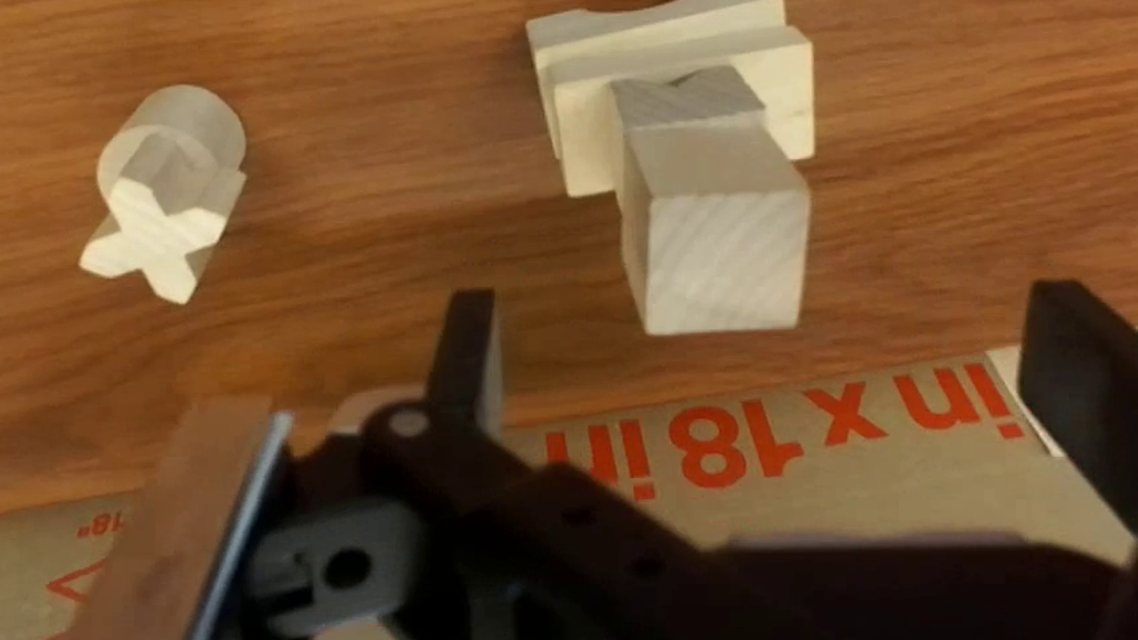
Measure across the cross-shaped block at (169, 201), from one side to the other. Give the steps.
True span ≈ 2.8 cm
Edge pixels: (138, 269), (189, 158)
Apparent span = √((189 − 138)² + (269 − 158)²) = 122 px
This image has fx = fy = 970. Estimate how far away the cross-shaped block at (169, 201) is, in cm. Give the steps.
Distance = focal length × true span ÷ apparent span = 970 × 2.8 ÷ 122 = 22.3 cm
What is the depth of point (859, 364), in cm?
31.3
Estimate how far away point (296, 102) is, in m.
0.256
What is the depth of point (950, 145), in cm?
28.4
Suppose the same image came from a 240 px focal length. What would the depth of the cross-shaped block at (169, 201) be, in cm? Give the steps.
Distance = focal length × true span ÷ apparent span = 240 × 2.8 ÷ 122 = 5.5 cm
